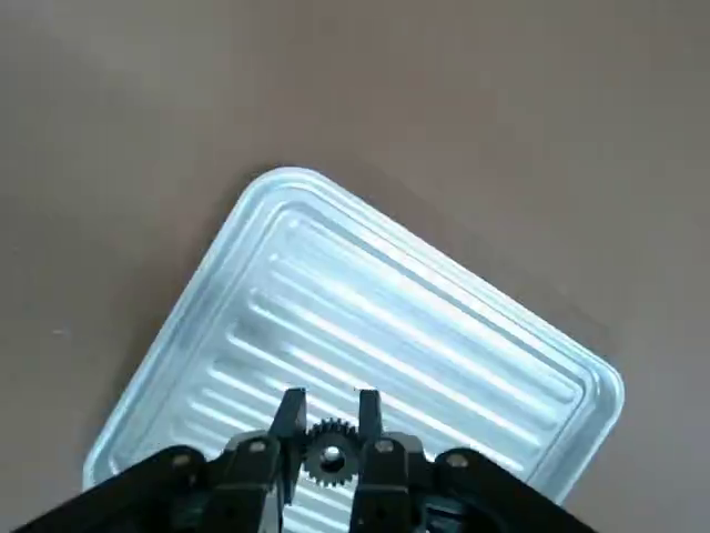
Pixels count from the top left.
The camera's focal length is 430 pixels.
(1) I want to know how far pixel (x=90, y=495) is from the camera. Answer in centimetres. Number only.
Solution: 9.0
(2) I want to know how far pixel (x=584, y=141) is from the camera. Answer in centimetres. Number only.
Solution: 24.0
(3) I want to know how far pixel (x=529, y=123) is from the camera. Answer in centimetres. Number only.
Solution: 23.2
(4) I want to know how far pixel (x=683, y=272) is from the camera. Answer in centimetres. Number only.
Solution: 26.9
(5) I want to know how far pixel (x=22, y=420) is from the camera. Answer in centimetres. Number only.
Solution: 20.7
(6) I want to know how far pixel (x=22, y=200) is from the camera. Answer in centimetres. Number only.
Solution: 19.1
